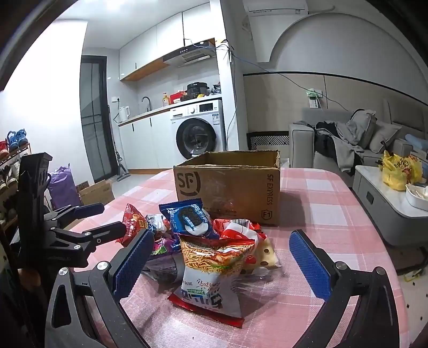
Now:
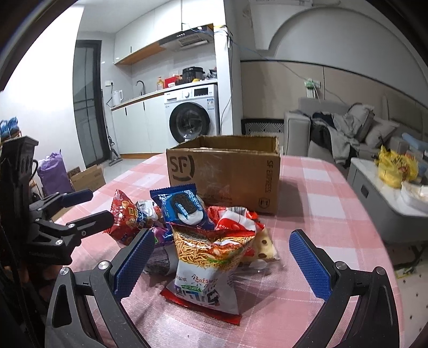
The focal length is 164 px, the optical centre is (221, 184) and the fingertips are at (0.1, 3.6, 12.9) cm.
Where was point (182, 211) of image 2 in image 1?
[188, 224]
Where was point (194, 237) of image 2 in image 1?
[199, 246]
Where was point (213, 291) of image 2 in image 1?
[217, 295]
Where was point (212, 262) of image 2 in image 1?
[215, 267]
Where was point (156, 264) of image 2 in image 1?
[164, 271]
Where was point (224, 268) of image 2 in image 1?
[226, 273]
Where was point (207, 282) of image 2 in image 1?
[210, 286]
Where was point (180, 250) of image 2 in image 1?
[187, 257]
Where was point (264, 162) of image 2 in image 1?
[264, 176]
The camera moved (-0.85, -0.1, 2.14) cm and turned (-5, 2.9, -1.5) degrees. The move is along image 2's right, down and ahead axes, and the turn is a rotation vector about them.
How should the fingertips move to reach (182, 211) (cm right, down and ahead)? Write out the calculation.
Same point in image 1: (188, 224)
Lens distortion: small
Corrected for the turn = (188, 224) rotated by (5, -2.9, 1.5) degrees = (179, 209)
Shift in x = 179 − 182 = -3 px, too small to triangulate
Estimated depth ≈ 21.5 cm
Right of the camera ≈ -5.3 cm
Down from the camera ≈ 3.7 cm
Offset = (right, down, depth) − fingertips = (-5.3, 3.7, 21.5) − (0.1, 3.6, 12.9) = (-5.4, 0.1, 8.6) cm
Is that point where the fingertips would close? no
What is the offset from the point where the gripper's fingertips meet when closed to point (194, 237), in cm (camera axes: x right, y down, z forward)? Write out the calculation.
Same point in image 1: (199, 246)
Lens distortion: small
Corrected for the turn = (199, 246) rotated by (5, -2.9, 1.5) degrees = (190, 230)
Shift in y = 230 − 237 = -7 px, too small to triangulate
Estimated depth ≈ 17.8 cm
Right of the camera ≈ -3.1 cm
Down from the camera ≈ 6.0 cm
Offset = (right, down, depth) − fingertips = (-3.1, 6.0, 17.8) − (0.1, 3.6, 12.9) = (-3.2, 2.4, 4.9) cm
Is that point where the fingertips would close? no
